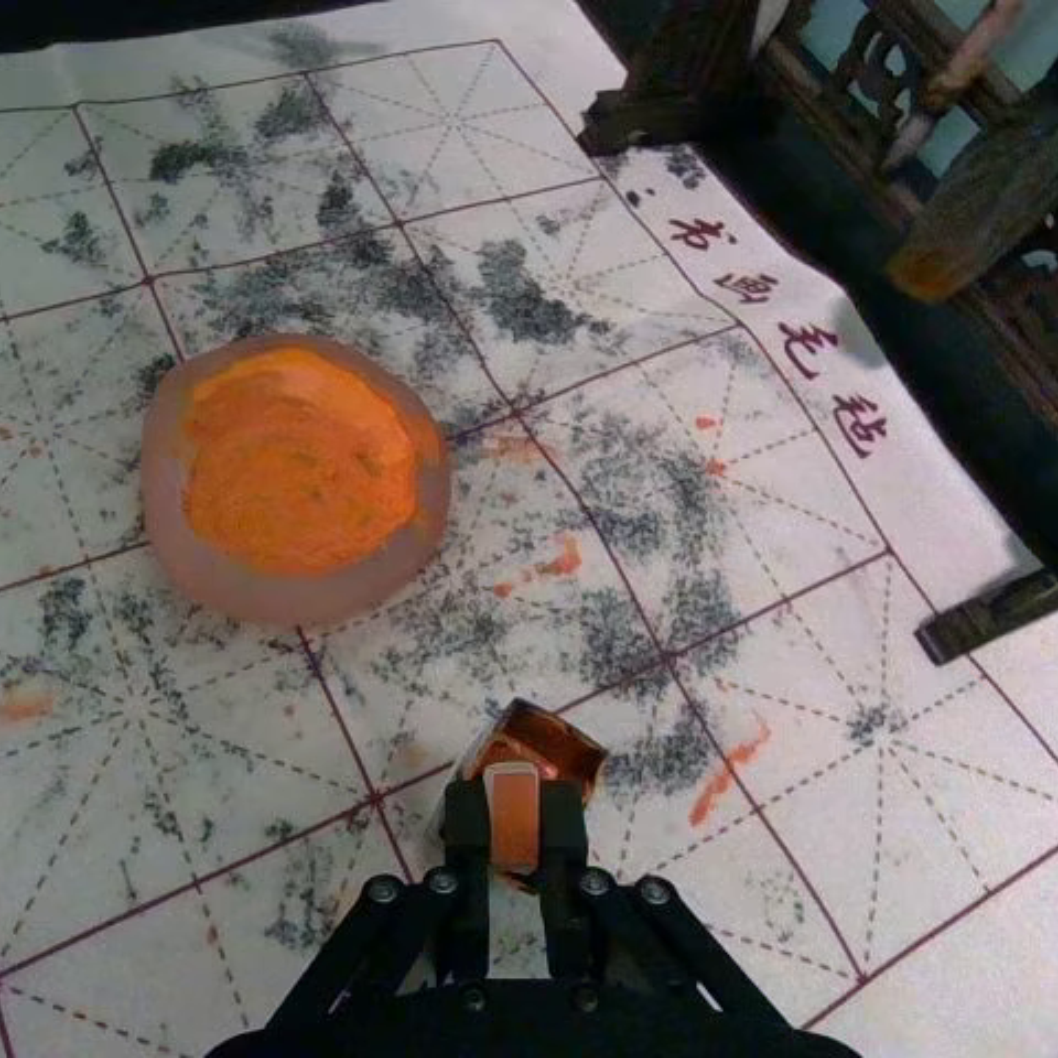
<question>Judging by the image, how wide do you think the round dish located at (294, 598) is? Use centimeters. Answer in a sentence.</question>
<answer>The estimated width of the round dish located at (294, 598) is 9.2 cm.</answer>
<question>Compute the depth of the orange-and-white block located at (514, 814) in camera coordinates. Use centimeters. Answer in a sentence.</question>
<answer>The depth at the orange-and-white block located at (514, 814) is 15.2 cm.</answer>
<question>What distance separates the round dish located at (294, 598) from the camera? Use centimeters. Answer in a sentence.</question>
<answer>Seen from the camera, the round dish located at (294, 598) lies at a depth of 24.7 cm.</answer>
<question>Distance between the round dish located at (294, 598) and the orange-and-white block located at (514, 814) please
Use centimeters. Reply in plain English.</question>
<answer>Straight-line distance, the round dish located at (294, 598) to the orange-and-white block located at (514, 814): 11.5 cm.</answer>
